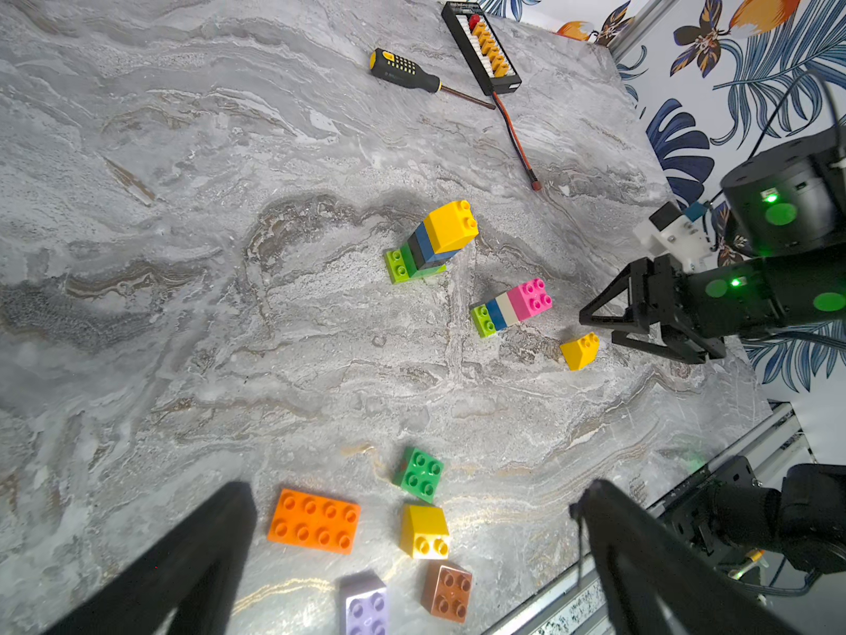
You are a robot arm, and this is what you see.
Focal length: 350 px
In the gripper's camera frame, the direction toward the long orange plastic brick at (313, 521) is down.
The left/right gap between the gripper fingers and the long orange plastic brick at (313, 521) measures 8.0 cm left.
To line up with the yellow brick at (451, 223), the gripper must shift right.
